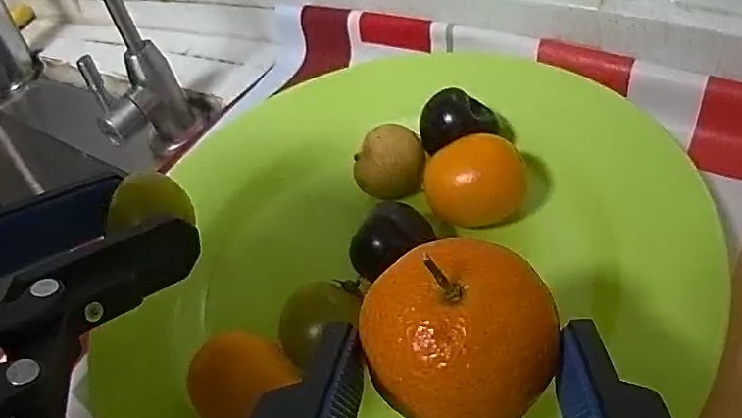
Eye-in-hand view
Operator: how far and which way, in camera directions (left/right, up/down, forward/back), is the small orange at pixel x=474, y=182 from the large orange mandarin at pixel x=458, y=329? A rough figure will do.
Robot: Right by 0.01 m, then up by 0.02 m, then forward by 0.09 m.
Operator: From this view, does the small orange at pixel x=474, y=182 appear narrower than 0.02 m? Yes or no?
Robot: No.
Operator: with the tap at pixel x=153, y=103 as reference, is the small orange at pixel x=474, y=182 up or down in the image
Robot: Down.
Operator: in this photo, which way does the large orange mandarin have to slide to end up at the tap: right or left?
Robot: Left.
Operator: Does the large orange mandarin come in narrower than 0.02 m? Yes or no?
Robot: No.
